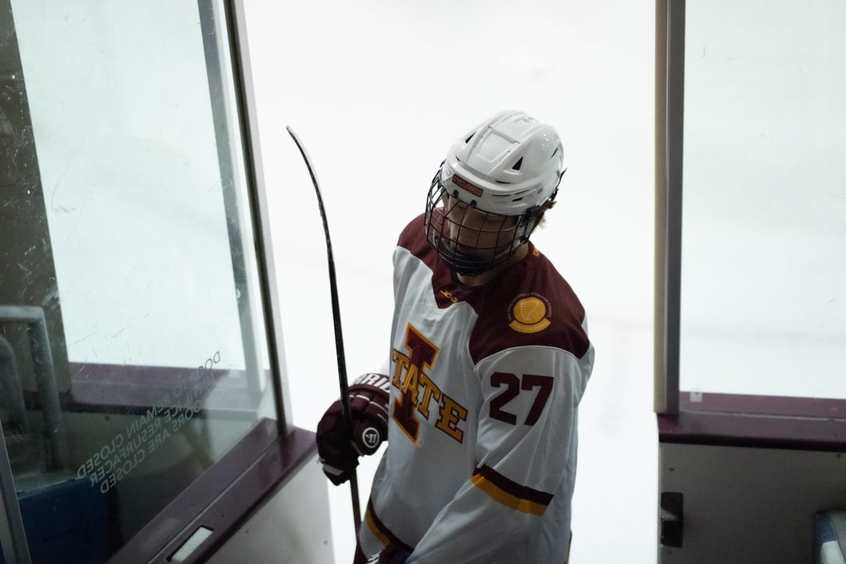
Ignore everything else; how wide is the white hockey helmet near (493, 190)?
0.20 meters.
What's the overall length of the white hockey helmet near (493, 190)?
0.30 meters.
Now determine: the white hockey helmet near (493, 190) or the maroon and white glove near (362, 431), which is farther from the camera?
The maroon and white glove.
Quick check: the black wire face cage near (472, 231) wider than 0.097 meters? Answer yes or no.
Yes.
Tell me the distance from the viewpoint to the hockey stick near (339, 335).
2.42 meters.
